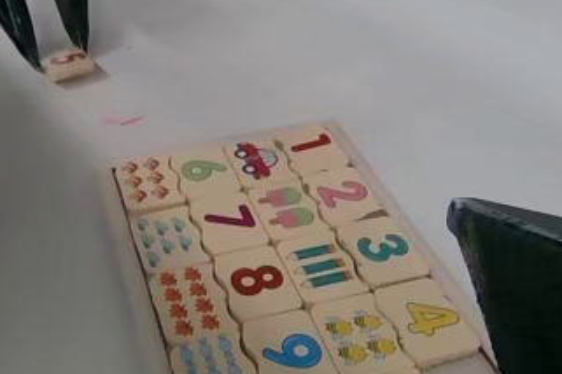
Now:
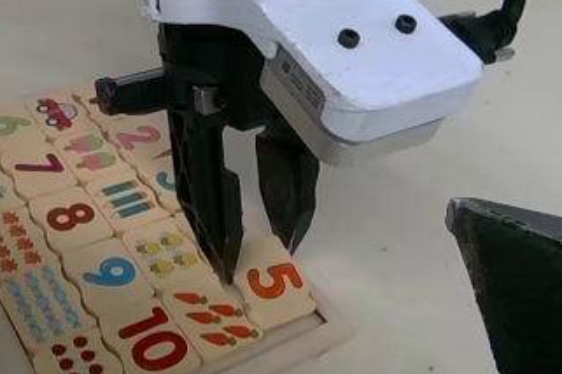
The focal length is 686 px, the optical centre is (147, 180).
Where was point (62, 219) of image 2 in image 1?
[247, 281]
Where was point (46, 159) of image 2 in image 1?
[238, 211]
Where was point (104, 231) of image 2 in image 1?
[291, 301]
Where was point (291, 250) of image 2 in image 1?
hidden
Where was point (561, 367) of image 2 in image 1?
on the gripper
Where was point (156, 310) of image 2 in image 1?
out of view
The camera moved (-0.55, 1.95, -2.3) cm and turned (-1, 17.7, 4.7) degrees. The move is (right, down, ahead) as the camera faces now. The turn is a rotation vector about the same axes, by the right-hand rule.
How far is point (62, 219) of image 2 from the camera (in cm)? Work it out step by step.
In image 1: (247, 281)
Lens distortion: small
Corrected for the turn = (247, 281) rotated by (1, -17.7, -4.7) degrees = (41, 269)
Shift in y = 269 − 219 = 50 px
Pixels from centre = 269 − 180 = 89 px
Depth = (focal length × move down − pixels from centre × move ahead) / shift = (686 × 1.95 − 89 × (-2.3)) / 50 = (1337.7 − (-204.7)) / 50 = 1542.4 / 50 = 30.8 cm
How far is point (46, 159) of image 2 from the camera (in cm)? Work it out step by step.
In image 1: (238, 211)
Lens distortion: small
Corrected for the turn = (238, 211) rotated by (1, -17.7, -4.7) degrees = (26, 200)
Shift in y = 200 − 159 = 41 px
Pixels from centre = 200 − 180 = 20 px
Depth = (focal length × move down − pixels from centre × move ahead) / shift = (686 × 1.95 − 20 × (-2.3)) / 41 = (1337.7 − (-46)) / 41 = 1383.7 / 41 = 33.7 cm
